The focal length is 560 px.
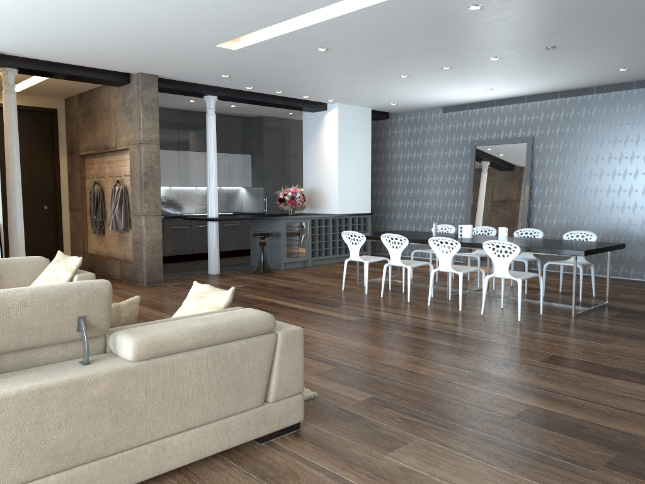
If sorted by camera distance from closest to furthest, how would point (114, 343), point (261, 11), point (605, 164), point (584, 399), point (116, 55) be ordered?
point (114, 343), point (584, 399), point (261, 11), point (116, 55), point (605, 164)

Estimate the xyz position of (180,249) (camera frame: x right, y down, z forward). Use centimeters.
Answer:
(-275, 15, 1083)

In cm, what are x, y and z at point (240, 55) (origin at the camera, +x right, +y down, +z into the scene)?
(-100, -226, 679)

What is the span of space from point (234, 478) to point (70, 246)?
8.55 metres

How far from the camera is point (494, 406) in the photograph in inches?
137

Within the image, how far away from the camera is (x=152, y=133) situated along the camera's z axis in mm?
7875

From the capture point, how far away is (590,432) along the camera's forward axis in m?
3.11

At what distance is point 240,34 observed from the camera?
5.87 metres

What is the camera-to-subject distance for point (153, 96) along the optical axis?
309 inches

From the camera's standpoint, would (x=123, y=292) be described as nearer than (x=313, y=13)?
No

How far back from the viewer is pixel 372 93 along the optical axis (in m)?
9.38

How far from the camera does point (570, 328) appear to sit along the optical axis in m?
5.48

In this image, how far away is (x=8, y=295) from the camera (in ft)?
7.32

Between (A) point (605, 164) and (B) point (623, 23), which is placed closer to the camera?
(B) point (623, 23)

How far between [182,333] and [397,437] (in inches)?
51.8

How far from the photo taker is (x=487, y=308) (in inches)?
254

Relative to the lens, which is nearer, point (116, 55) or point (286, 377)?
point (286, 377)

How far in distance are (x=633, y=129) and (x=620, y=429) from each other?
6.67 m

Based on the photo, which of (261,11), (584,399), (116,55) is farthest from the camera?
(116,55)

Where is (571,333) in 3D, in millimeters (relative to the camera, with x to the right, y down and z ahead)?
(2357, 867, 5286)

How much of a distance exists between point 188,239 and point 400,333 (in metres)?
6.60

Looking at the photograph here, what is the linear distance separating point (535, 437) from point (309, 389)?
1.43 meters

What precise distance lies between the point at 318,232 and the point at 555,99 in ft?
15.3
